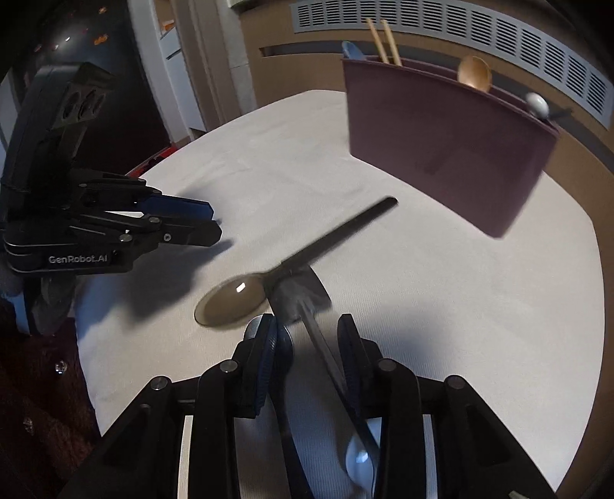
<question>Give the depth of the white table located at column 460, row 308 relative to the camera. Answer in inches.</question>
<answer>The camera is 4.7 inches from the white table located at column 460, row 308.</answer>
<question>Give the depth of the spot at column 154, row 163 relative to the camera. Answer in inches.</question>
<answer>The camera is 53.5 inches from the spot at column 154, row 163.</answer>
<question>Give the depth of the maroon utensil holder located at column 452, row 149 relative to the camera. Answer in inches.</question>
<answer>The camera is 5.2 inches from the maroon utensil holder located at column 452, row 149.</answer>
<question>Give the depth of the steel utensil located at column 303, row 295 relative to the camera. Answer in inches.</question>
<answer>The camera is 5.4 inches from the steel utensil located at column 303, row 295.</answer>
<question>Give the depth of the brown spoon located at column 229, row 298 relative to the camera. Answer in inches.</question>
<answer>The camera is 5.5 inches from the brown spoon located at column 229, row 298.</answer>
